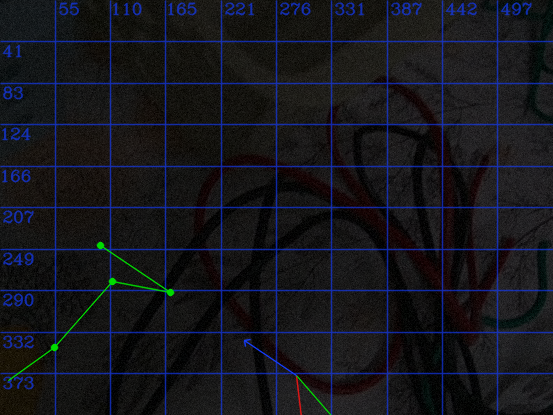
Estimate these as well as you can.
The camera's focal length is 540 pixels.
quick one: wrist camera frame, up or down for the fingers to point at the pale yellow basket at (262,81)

Up.

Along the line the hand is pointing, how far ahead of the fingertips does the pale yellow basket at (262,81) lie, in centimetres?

4.4 cm.

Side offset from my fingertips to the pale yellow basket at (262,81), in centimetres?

0.9 cm to the left.

